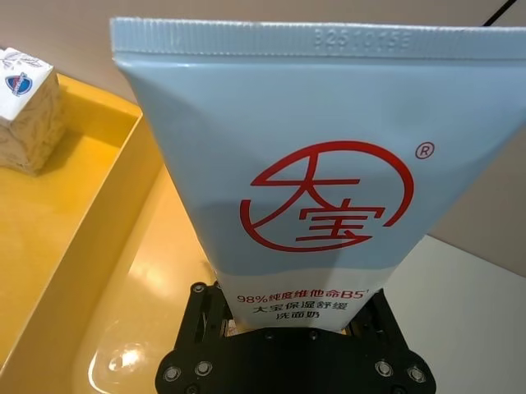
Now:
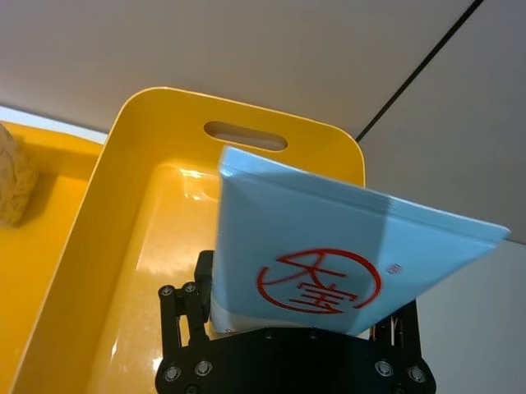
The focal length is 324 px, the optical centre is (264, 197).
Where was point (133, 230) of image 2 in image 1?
[148, 197]
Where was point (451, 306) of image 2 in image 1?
[435, 315]
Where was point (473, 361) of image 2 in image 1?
[452, 369]
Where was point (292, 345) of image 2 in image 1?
on the gripper
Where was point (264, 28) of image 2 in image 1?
[317, 18]
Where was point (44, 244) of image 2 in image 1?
[60, 195]
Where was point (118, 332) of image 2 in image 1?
[120, 291]
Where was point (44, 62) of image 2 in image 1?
[101, 25]
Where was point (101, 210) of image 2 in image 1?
[134, 161]
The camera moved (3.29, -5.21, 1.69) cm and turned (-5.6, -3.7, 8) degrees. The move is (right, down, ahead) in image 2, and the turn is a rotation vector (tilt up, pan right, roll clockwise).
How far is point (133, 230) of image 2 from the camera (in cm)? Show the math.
Same point in image 1: (148, 197)
Lens distortion: small
With the camera's turn undone = (148, 197) rotated by (5.6, 3.7, -8) degrees = (170, 180)
Parallax in y = 180 - 230 = -50 px
Pixels from centre = 180 - 197 = -17 px
Depth = (focal length * move down - pixels from centre * move ahead) / parallax = (324 * (-5.21) - (-17) * 1.69) / (-50) = (-1688.04 - (-28.73)) / (-50) = -1659.31 / (-50) = 33.2 cm
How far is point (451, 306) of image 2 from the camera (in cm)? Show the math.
Same point in image 1: (435, 315)
Lens distortion: small
With the camera's turn undone = (435, 315) rotated by (5.6, 3.7, -8) degrees = (471, 258)
Parallax in y = 258 - 306 = -48 px
Pixels from centre = 258 - 197 = 61 px
Depth = (focal length * move down - pixels from centre * move ahead) / parallax = (324 * (-5.21) - 61 * 1.69) / (-48) = (-1688.04 - 103.09) / (-48) = -1791.13 / (-48) = 37.3 cm
